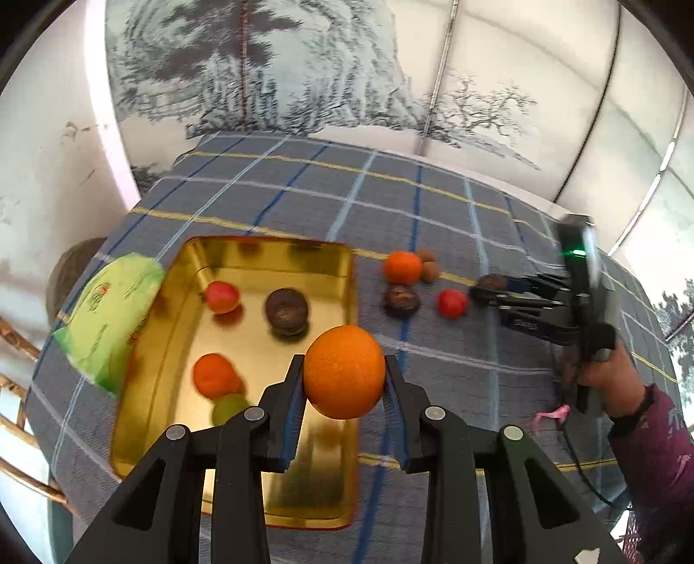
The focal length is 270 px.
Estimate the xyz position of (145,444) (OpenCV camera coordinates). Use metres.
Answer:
(-0.167, 0.124, 0.150)

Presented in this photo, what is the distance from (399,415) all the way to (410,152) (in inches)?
29.44

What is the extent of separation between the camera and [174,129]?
0.568 m

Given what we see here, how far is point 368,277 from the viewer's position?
11.68 inches

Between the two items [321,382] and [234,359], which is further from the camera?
[234,359]

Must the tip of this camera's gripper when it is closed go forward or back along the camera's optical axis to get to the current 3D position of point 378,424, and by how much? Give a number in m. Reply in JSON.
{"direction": "forward", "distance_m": 0.071}

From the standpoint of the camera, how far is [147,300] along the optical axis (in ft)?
0.655

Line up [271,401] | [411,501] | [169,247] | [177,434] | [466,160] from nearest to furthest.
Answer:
1. [177,434]
2. [271,401]
3. [411,501]
4. [169,247]
5. [466,160]

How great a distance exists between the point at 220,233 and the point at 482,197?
0.481 m

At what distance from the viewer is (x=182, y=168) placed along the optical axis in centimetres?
43.1

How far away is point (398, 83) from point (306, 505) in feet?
2.593

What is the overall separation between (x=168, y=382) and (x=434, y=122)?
0.780 meters

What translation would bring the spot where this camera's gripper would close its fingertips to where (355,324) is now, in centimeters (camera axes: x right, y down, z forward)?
(0.8, -1.2, 7.7)

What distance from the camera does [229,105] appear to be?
53.8 cm

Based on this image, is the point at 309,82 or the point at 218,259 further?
the point at 309,82

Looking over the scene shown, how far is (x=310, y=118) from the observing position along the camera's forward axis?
0.594 m

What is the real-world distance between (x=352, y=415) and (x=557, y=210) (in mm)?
776

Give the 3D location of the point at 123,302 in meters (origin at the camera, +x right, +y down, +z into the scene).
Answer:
(-0.201, 0.006, 0.180)

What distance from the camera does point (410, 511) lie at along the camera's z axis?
6.12 inches

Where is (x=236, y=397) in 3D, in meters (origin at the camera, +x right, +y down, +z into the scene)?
(-0.080, 0.075, 0.174)

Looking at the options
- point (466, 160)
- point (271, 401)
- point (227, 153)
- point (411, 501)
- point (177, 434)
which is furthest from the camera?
point (466, 160)

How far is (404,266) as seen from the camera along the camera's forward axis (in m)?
0.266

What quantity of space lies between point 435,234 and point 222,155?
450mm

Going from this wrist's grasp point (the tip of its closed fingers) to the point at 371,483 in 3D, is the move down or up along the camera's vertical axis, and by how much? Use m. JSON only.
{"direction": "down", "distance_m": 0.112}

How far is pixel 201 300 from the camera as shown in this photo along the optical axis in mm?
252

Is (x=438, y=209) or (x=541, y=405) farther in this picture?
(x=438, y=209)

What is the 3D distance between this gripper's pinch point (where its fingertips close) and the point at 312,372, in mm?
32
